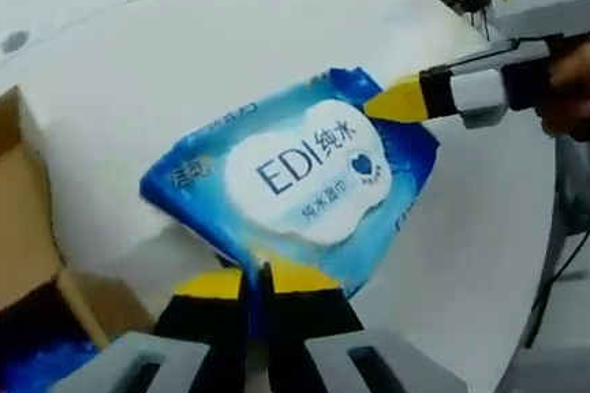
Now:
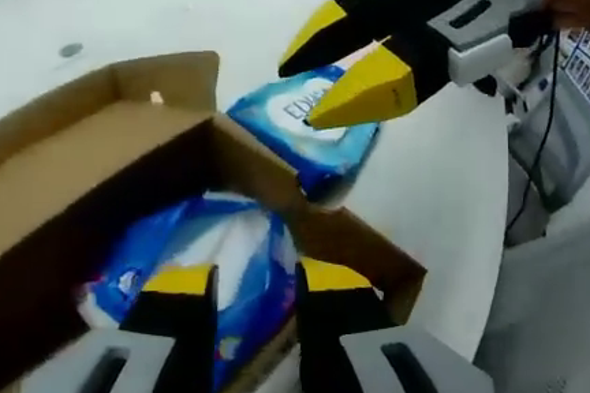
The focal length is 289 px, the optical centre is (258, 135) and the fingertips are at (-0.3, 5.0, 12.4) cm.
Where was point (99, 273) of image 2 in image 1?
out of view
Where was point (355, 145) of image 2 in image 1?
[369, 247]
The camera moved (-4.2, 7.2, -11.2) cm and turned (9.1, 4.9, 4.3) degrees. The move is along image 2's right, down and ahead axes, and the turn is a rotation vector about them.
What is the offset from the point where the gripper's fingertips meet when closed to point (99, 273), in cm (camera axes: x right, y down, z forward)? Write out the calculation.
In image 1: out of view, so can't triangulate
Depth by eye ≈ 13.1 cm
Right of the camera ≈ -9.0 cm
Down from the camera ≈ 7.8 cm
Offset = (right, down, depth) - fingertips = (-9.0, 7.8, 13.1) - (-0.3, 5.0, 12.4) = (-8.7, 2.8, 0.7) cm
Between the fingers? no
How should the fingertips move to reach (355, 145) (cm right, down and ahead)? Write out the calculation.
In image 1: (369, 247)
Lens distortion: noticeable, but triangulation still works here
With the camera's turn undone = (369, 247) rotated by (-9.1, -4.9, -4.3) degrees = (359, 291)
Parallax in y = 291 - 145 = 146 px
Pixels from centre = 291 - 135 = 156 px
Depth = (focal length * move down - pixels from centre * move ahead) / parallax = (289 * 7.2 - 156 * (-11.2)) / 146 = (2080.8 - (-1747.2)) / 146 = 3828 / 146 = 26.2 cm
Right of the camera ≈ 9.2 cm
Down from the camera ≈ 0.9 cm
Offset = (right, down, depth) - fingertips = (9.2, 0.9, 26.2) - (-0.3, 5.0, 12.4) = (9.5, -4.1, 13.8) cm
Between the fingers? no
